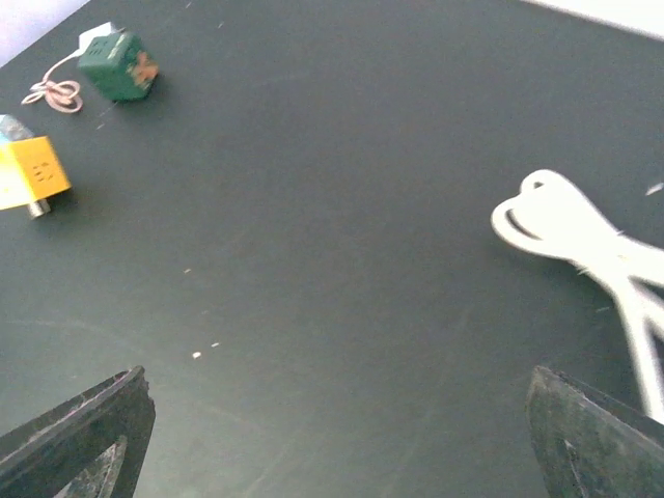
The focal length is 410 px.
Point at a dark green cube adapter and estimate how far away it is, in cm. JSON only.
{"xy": [116, 62], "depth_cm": 44.9}
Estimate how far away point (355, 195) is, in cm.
36.5
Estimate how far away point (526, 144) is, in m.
0.349
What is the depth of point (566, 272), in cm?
29.4
